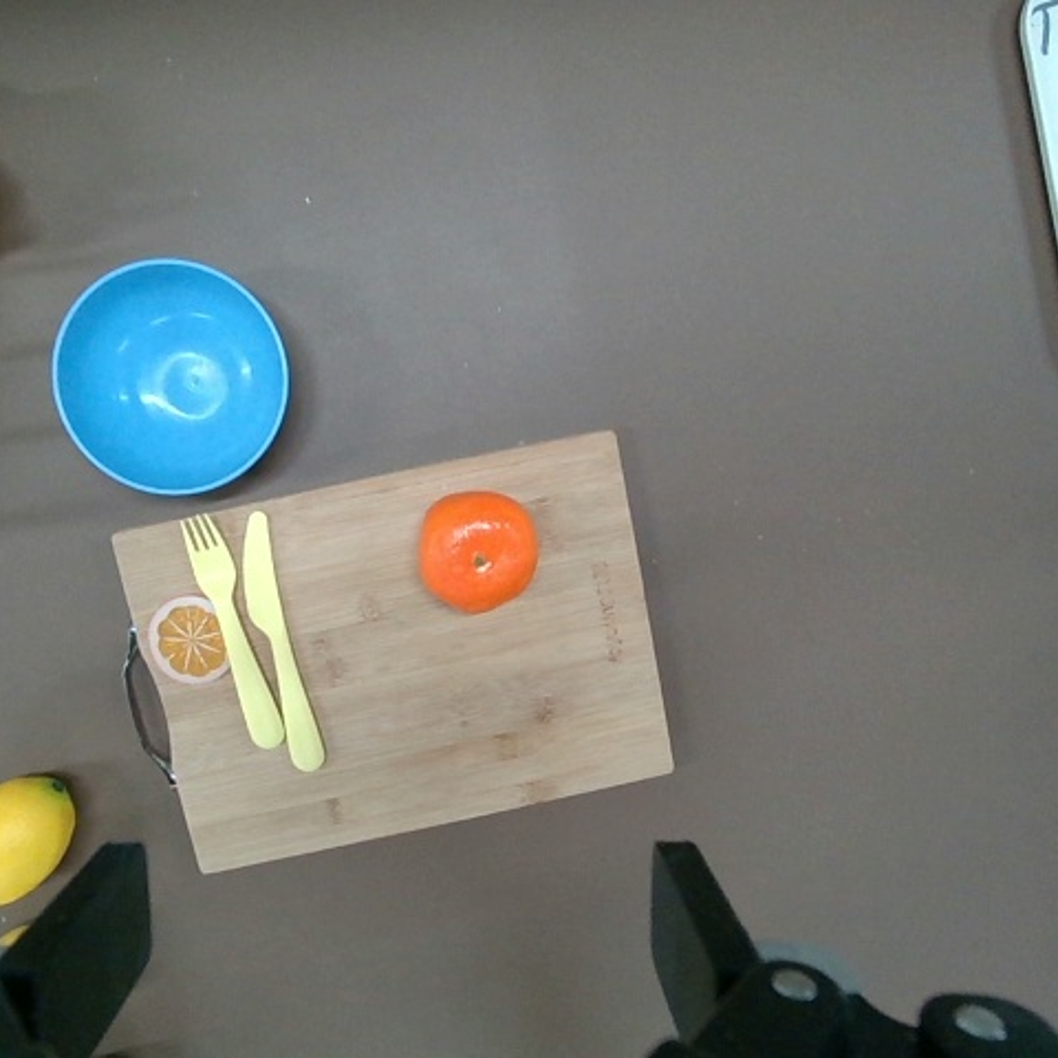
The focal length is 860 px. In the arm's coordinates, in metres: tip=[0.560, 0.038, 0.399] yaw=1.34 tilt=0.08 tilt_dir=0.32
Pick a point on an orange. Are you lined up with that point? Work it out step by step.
Orange: at (477, 534)
Spot straight below the gripper: (415, 540)
Error right in the image ≈ 0.036 m
Error up in the image ≈ 0.012 m
Image right, in the arm's axes = (cos(yaw), sin(yaw)) = (cos(1.34), sin(1.34)) = (0.229, 0.973)
Image up, in the arm's axes = (-sin(yaw), cos(yaw)) = (-0.973, 0.229)
Move = error right * image right + error up * image up = 0.036 * (0.229, 0.973) + 0.012 * (-0.973, 0.229) = (-0.003, 0.038) m
New position = tip + move = (0.560, 0.038) + (-0.003, 0.038) = (0.557, 0.076) m
Distance to move = sqrt((-0.003)^2 + 0.038^2) = 0.038 m
Lined up (within 0.02 m)? 0.038 >= 0.02, so no
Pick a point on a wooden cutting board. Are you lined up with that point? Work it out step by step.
Wooden cutting board: at (521, 704)
Spot straight below the gripper: (415, 540)
Error right in the image ≈ 0.067 m
Error up in the image ≈ -0.112 m
Image right, in the arm's axes = (cos(yaw), sin(yaw)) = (cos(1.34), sin(1.34)) = (0.229, 0.973)
Image up, in the arm's axes = (-sin(yaw), cos(yaw)) = (-0.973, 0.229)
Move = error right * image right + error up * image up = 0.067 * (0.229, 0.973) + (-0.112) * (-0.973, 0.229) = (0.124, 0.040) m
New position = tip + move = (0.560, 0.038) + (0.124, 0.040) = (0.684, 0.078) m
Distance to move = sqrt(0.124^2 + 0.040^2) = 0.130 m
Lined up (within 0.02 m)? 0.130 >= 0.02, so no
